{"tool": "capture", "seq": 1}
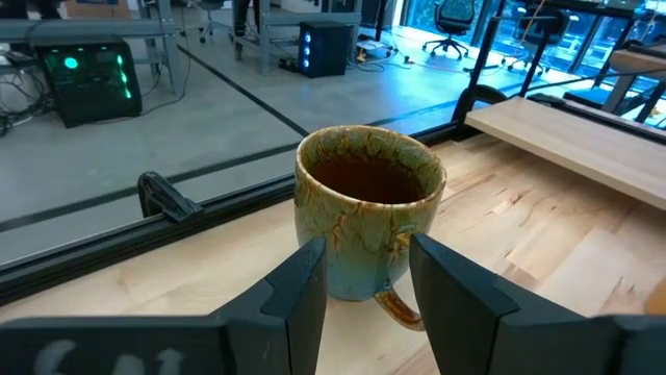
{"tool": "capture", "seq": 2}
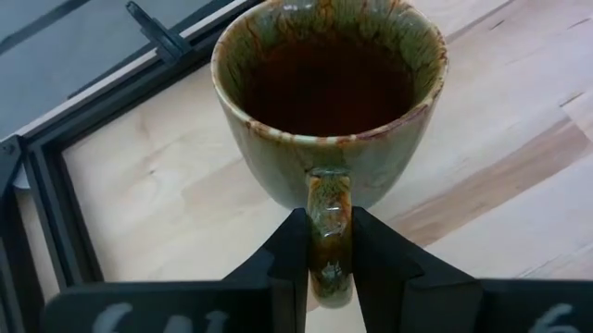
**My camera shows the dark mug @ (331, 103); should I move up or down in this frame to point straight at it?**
Up

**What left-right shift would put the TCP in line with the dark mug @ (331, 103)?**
Right by 7 mm

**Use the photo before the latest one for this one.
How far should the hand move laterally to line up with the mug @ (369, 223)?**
Right by 8 mm

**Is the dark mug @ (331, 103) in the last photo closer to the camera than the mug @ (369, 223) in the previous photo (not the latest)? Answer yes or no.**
Yes

